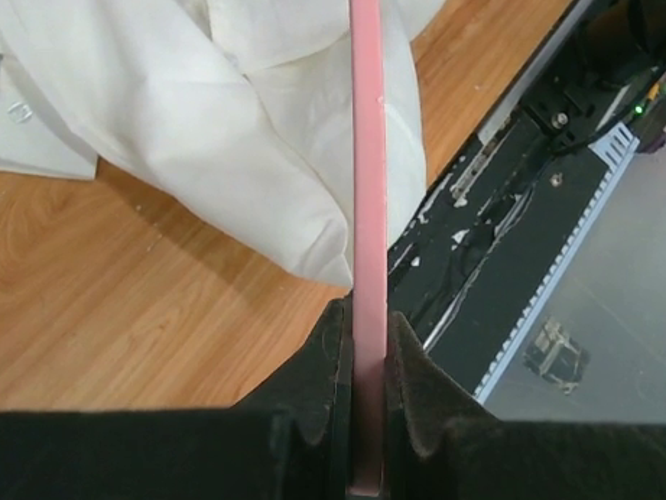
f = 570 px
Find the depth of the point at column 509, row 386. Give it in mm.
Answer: approx. 424 millimeters
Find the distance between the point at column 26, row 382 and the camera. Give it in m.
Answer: approx. 0.325 meters
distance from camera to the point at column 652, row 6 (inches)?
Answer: approx. 15.3 inches
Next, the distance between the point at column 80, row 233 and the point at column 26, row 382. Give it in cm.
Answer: approx. 8.8 centimeters
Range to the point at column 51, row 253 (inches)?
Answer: approx. 13.3 inches
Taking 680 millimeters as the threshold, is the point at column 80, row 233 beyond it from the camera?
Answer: no
